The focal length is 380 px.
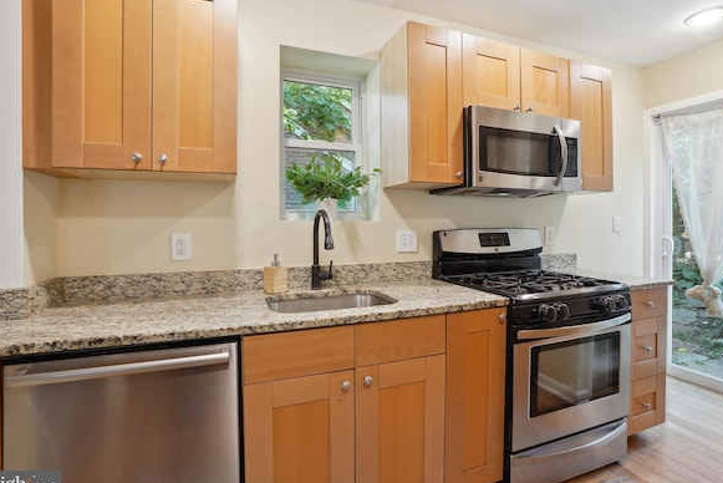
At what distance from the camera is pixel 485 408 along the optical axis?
1585 millimetres

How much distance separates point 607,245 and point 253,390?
2703 millimetres

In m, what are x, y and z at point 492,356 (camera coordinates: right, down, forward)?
(0.55, 0.48, 1.58)

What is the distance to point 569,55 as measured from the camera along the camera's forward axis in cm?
264

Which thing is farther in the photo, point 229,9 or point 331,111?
point 331,111

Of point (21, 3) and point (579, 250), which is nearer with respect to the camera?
point (21, 3)

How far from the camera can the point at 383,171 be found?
6.73 feet

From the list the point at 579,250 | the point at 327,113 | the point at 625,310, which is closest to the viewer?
the point at 625,310

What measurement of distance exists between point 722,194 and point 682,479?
6.10 feet

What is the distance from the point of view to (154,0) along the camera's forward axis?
1.41 m

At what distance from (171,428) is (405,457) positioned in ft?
2.78

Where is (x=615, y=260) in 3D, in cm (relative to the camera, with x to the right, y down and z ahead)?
(193, 14, 280)

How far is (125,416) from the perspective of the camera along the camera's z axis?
118cm

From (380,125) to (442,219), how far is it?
2.16ft

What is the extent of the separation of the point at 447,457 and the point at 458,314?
1.91 feet

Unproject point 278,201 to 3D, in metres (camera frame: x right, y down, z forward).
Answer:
(-0.42, -0.21, 1.91)

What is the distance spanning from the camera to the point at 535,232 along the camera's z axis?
7.90ft

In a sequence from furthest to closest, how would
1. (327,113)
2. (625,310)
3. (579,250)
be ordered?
1. (579,250)
2. (327,113)
3. (625,310)

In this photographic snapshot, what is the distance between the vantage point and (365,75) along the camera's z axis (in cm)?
222

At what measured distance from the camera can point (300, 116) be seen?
2130mm

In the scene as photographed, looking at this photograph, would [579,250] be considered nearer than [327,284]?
No

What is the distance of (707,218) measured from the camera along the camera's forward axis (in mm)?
2557

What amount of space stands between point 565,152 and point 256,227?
163cm
